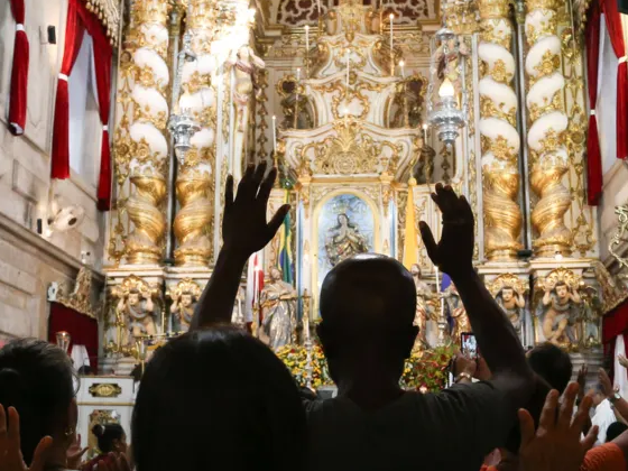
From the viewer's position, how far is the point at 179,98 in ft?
45.1

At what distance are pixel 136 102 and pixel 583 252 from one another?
22.6 feet

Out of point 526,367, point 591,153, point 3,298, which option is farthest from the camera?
point 591,153

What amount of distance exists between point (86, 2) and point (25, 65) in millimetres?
2722

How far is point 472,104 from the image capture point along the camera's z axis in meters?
15.0

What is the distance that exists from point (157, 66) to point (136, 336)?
4027mm

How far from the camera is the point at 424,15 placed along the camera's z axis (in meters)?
18.7

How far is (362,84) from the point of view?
16.7 m

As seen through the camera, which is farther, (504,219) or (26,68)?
(504,219)

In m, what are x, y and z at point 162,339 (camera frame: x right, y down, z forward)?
(-2.14, 1.46, 14.04)

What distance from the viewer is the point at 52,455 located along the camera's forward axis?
206 cm

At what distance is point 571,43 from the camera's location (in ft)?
48.2

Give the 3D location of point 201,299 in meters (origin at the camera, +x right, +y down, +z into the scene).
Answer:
(-0.25, 0.14, 2.17)

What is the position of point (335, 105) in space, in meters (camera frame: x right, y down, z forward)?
(0.37, -2.17, 16.59)

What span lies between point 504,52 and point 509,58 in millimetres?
135

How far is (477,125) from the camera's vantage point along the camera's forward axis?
48.8 feet

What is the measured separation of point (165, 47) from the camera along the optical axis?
15.0 m

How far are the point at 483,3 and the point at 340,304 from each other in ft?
45.7

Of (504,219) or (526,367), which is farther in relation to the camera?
(504,219)

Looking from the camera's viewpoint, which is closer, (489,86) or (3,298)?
(3,298)

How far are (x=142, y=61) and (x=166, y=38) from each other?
57 centimetres

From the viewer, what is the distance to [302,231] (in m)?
15.9

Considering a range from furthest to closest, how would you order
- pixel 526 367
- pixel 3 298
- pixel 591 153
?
1. pixel 591 153
2. pixel 3 298
3. pixel 526 367
